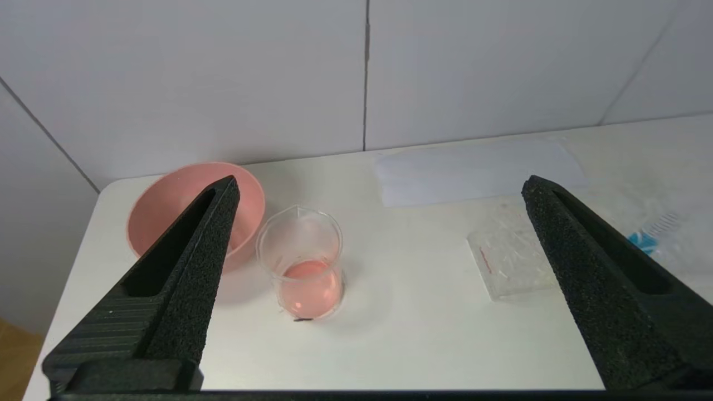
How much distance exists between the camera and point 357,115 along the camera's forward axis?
506mm

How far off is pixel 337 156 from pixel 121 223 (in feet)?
1.02

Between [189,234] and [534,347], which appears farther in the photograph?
[534,347]

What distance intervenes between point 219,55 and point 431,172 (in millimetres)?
316

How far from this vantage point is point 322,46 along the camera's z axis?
41.7cm

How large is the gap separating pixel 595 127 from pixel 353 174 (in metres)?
0.41

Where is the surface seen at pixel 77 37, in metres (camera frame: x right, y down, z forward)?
(-0.279, -0.163, 0.361)

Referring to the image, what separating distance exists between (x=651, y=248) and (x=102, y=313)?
0.49 m

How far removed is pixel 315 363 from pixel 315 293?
8.0 centimetres

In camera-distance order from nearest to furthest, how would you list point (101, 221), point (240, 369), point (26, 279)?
point (240, 369) → point (101, 221) → point (26, 279)

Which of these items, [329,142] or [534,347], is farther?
[329,142]

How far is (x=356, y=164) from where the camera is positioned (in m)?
0.54

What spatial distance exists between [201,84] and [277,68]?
0.302 feet

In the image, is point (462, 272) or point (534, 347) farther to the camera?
point (462, 272)

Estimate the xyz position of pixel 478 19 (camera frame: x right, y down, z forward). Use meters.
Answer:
(0.148, -0.210, 0.421)

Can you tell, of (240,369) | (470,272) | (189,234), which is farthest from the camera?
(470,272)

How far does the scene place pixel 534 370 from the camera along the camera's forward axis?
364mm

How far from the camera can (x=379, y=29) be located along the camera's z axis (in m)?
0.41

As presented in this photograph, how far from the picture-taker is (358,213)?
486 mm

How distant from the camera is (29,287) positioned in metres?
0.71

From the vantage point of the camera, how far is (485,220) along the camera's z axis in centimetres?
47.7

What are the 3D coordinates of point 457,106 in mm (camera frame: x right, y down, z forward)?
(152, -133, 520)

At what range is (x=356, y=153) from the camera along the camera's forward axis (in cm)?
55.6
